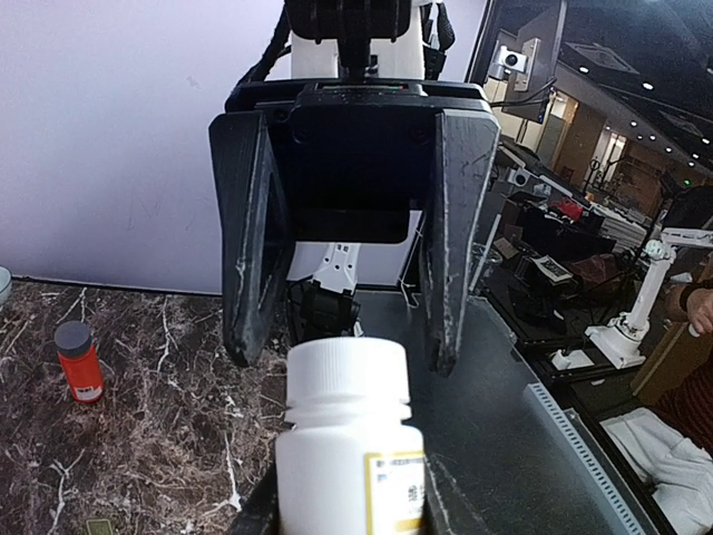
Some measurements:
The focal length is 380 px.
- Which is farther out, the spot at x=245, y=416 or the spot at x=134, y=239? Tell me briefly.
- The spot at x=134, y=239.
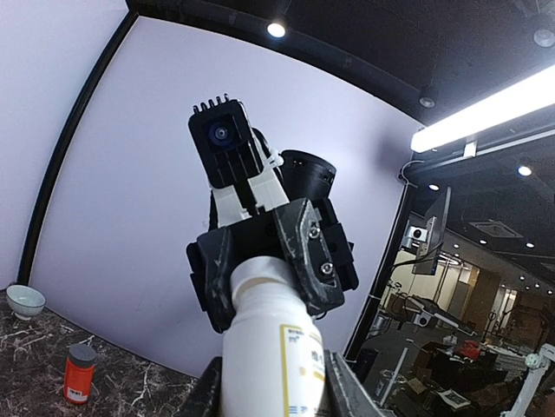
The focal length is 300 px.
- Which is farther out, the spot at x=180, y=67 or the spot at x=413, y=77? Tell me briefly.
- The spot at x=413, y=77.
